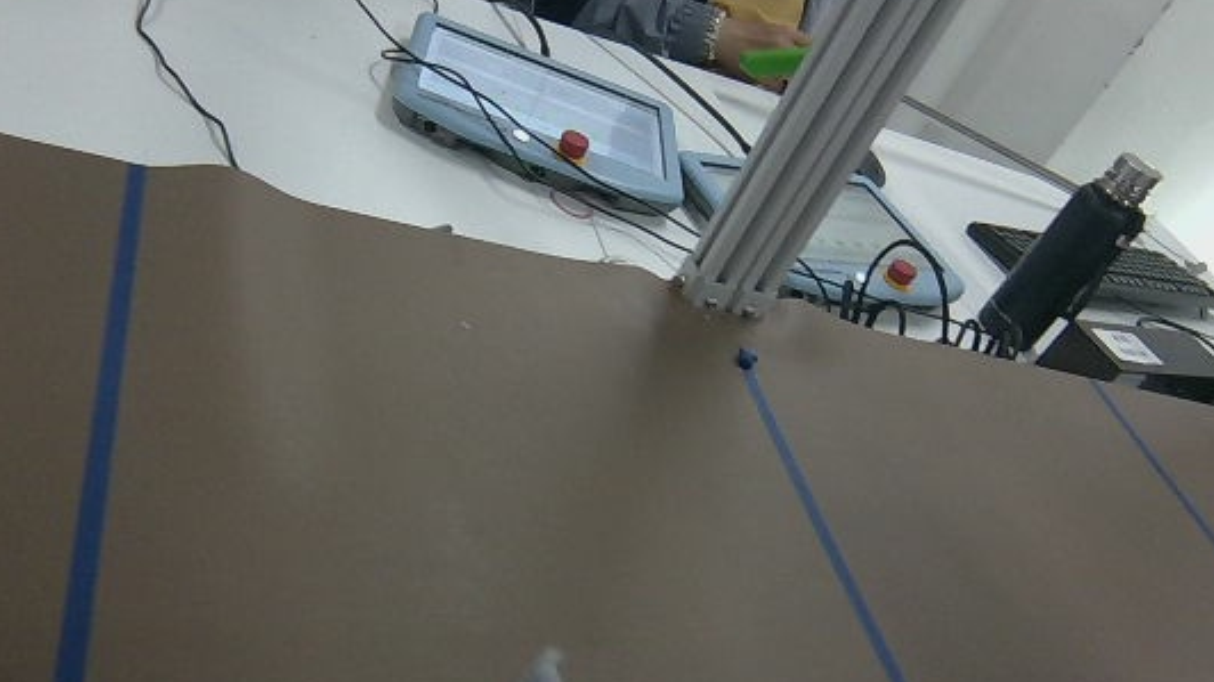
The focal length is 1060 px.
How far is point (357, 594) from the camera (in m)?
0.465
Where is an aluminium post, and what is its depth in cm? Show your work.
Pixel: (856, 90)
Opposite edges: (815, 30), (906, 88)
Size in the image = √((906 − 815)² + (88 − 30)²) = 108 px
Actual size ≈ 6.9 cm
Distance from the camera = focal length × actual size / size in the image = 1060 × 6.9 / 108 = 67.7 cm
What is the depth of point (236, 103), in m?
0.921
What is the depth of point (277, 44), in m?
1.022
